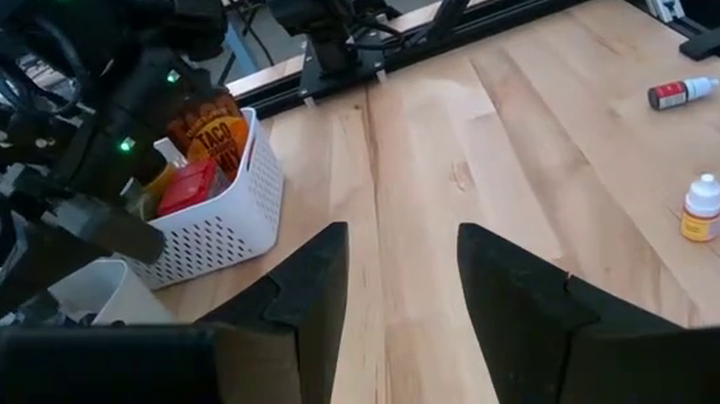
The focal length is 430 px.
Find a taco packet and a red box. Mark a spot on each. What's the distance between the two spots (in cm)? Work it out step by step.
Taco packet: pixel (212, 140), depth ~ 44.8 cm
Red box: pixel (186, 188), depth ~ 37.8 cm
Offset across the image ~ 4.8 cm
Depth offset = 44.8 - 37.8 = 7.0 cm
Total distance = sqrt(offset across the image**2 + depth offset**2) = sqrt(4.8**2 + 7.0**2) = 8.5 cm
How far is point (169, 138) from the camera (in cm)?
43.3
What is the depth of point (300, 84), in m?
0.607
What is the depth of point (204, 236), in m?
0.374
